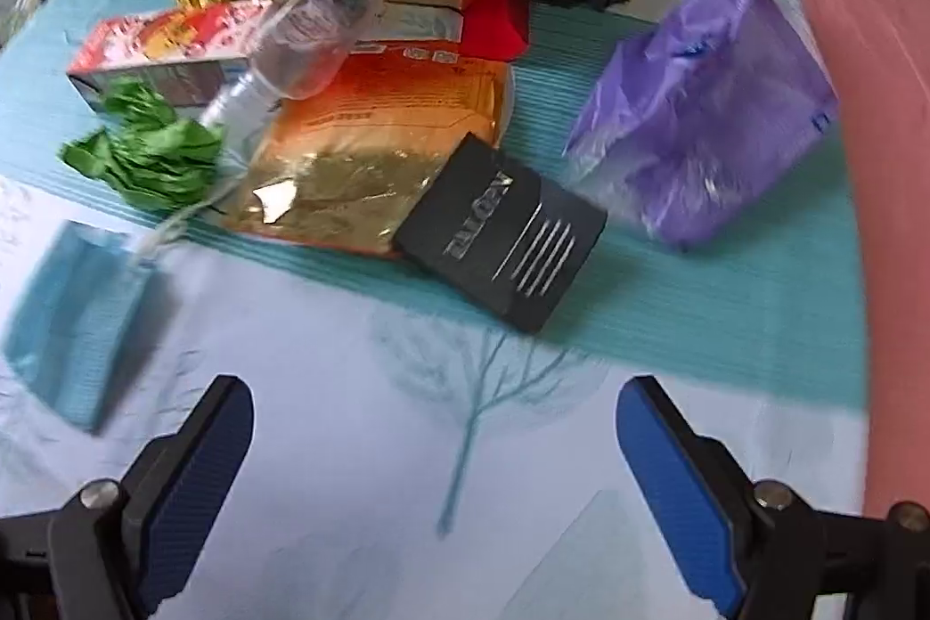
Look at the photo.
The black box near (x=505, y=236) wider than 0.04 metres?
(A) Yes (B) No

A

Toward which side of the frame must the red juice carton near (x=167, y=49) be moved to get to the orange-gold packet near (x=380, y=156)? Pick left or right.
(A) right (B) left

A

In screen terms, is the purple bag near (x=701, y=120) up or down from the blue face mask near (x=91, y=325)?
(A) up (B) down

A

If the robot picked up the blue face mask near (x=91, y=325), which horizontal direction would it need to carry it to reach the orange-gold packet near (x=380, y=156)?
(A) right (B) left

A

In image coordinates, is the red juice carton near (x=167, y=49) located right or left of the black box near (x=505, y=236)?
(A) right (B) left

B

Which horizontal direction in the frame leads the purple bag near (x=701, y=120) to the black box near (x=505, y=236)?
(A) left (B) right

A

As seen in the frame, should the orange-gold packet near (x=380, y=156) be carried up or down to reach the blue face mask near (x=91, y=325)?
(A) up (B) down

B

